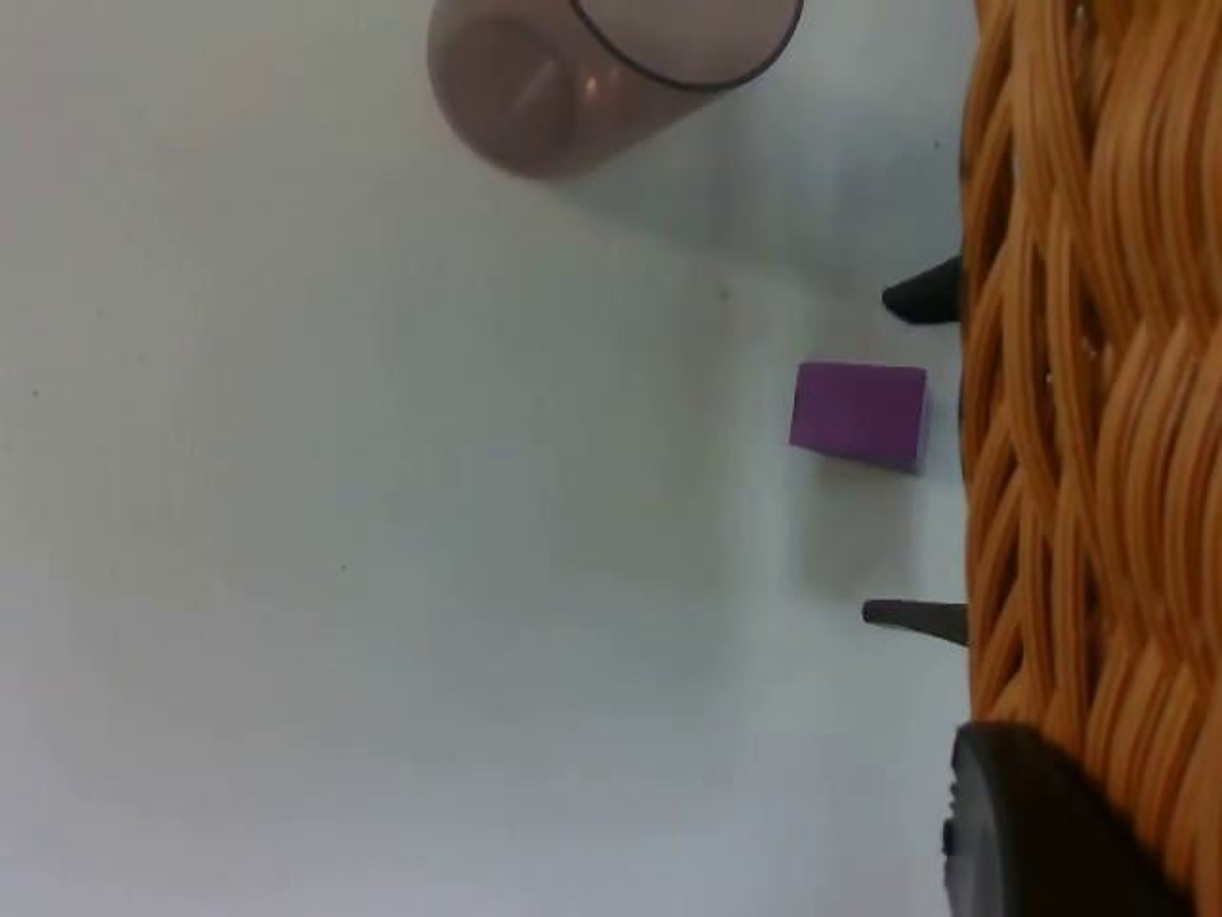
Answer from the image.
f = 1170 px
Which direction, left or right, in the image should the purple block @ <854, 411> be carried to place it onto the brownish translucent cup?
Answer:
Left
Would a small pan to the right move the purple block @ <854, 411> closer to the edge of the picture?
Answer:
No
